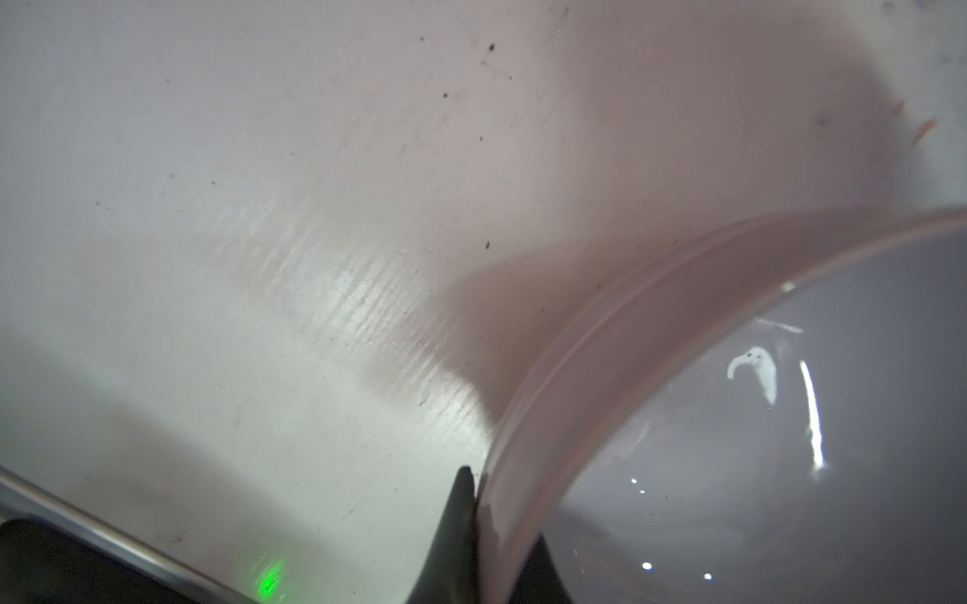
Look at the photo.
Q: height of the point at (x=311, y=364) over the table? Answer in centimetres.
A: Approximately 0.0 centimetres.
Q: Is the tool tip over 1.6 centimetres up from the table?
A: Yes.
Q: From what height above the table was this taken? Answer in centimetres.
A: Approximately 11.1 centimetres.
